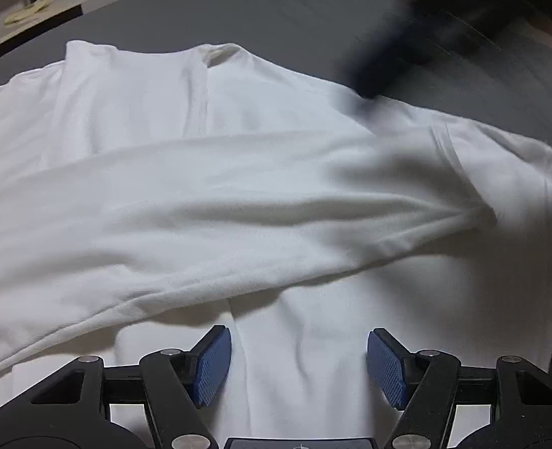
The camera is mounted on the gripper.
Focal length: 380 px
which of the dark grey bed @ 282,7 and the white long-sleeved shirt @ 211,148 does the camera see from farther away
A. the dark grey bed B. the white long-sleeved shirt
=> A.
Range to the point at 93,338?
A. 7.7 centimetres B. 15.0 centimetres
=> B.
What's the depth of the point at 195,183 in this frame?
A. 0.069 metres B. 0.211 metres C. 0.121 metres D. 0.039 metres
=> B.
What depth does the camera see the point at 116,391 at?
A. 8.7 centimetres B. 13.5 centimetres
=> A.
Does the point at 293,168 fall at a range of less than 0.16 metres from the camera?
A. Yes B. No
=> B.
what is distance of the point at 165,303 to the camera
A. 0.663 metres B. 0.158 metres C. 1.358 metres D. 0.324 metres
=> B.
